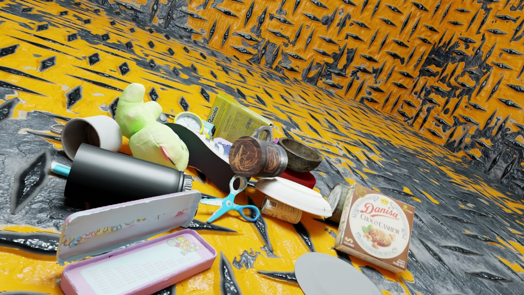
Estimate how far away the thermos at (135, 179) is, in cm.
60.7
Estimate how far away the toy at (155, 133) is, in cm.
74.6
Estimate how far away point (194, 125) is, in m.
0.963
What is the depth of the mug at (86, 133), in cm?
69.3
